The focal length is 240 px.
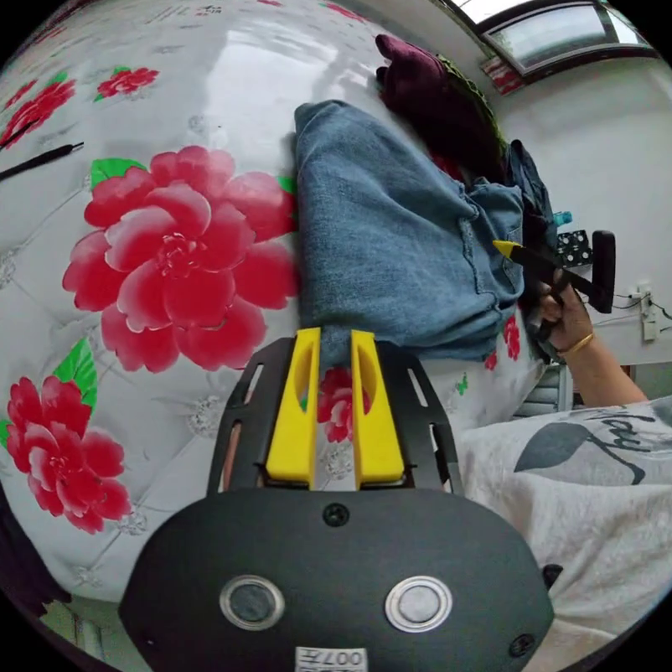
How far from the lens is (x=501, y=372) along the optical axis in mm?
459

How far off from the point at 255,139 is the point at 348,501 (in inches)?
12.34

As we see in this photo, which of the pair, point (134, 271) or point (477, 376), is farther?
point (477, 376)

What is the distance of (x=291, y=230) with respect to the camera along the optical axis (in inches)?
8.33

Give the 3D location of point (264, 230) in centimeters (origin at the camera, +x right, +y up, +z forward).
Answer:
(-6.6, 9.7, 19.8)

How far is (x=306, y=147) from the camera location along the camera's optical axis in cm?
20.3

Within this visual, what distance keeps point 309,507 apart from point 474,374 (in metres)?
0.421

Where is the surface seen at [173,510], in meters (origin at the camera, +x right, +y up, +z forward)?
(-0.136, -0.145, 0.136)

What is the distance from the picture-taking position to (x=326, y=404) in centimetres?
21.5

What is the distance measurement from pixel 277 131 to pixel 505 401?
0.682 metres

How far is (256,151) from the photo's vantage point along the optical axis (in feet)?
0.655

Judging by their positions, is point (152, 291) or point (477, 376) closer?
point (152, 291)

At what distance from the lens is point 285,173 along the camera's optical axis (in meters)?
0.214

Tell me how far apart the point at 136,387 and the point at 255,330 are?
10.7cm

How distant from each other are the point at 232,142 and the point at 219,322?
196 mm

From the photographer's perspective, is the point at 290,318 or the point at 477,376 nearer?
the point at 290,318

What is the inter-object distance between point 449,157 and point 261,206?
1.795 feet

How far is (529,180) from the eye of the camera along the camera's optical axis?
48.3cm

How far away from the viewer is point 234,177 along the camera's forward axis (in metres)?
0.186

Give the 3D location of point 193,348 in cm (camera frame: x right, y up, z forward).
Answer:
(-11.0, -0.9, 16.2)

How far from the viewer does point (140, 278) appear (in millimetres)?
142
